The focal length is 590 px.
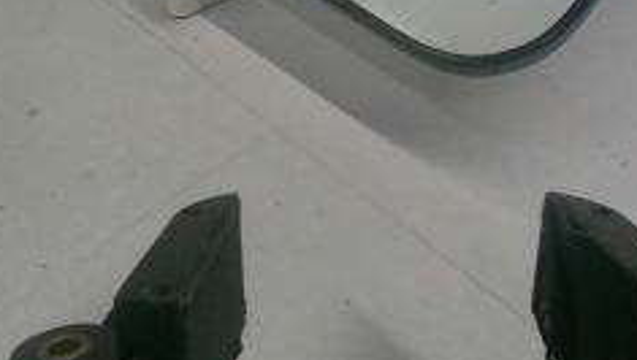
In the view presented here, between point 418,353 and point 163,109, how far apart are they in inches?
4.00

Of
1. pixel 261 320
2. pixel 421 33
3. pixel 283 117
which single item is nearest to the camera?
pixel 261 320

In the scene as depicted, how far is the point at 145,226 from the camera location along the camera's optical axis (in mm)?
151

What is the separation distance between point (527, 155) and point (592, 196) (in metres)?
0.02

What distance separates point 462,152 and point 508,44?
38 mm

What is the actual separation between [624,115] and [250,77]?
12.6cm

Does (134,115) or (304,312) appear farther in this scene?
(134,115)

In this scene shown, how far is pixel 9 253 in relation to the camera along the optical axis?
0.14 meters

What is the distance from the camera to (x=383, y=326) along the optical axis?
0.456 feet

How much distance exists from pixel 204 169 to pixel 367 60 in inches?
2.77

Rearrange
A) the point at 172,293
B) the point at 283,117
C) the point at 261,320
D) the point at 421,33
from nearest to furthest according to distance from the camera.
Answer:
the point at 172,293
the point at 261,320
the point at 421,33
the point at 283,117

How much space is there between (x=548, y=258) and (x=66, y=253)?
0.11 m

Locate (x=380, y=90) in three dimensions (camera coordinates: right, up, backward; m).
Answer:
(0.020, 0.029, -0.192)

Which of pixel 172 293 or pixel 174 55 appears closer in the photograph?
pixel 172 293

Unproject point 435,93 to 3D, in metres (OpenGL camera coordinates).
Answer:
(0.038, 0.028, -0.194)

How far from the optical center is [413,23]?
0.528 ft

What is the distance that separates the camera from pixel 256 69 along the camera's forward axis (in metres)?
0.19

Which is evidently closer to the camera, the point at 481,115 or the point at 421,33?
the point at 421,33

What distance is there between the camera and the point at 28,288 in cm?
13.8

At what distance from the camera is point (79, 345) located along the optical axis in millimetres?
65

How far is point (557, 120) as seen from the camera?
0.19 metres

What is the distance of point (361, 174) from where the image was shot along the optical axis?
0.552ft

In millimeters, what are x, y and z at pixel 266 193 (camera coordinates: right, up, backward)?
(-14, -4, -161)
